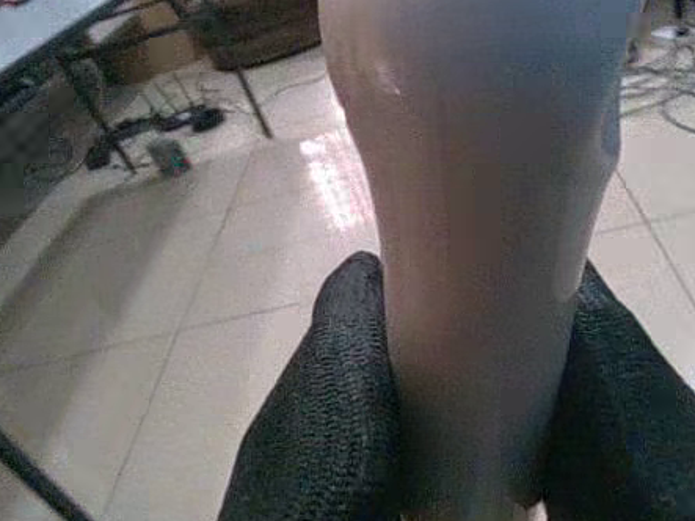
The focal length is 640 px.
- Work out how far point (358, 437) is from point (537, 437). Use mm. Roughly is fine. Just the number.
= 23
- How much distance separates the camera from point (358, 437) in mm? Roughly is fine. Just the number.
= 60
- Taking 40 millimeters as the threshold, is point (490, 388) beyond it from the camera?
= yes
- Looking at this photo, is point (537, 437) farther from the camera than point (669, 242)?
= no
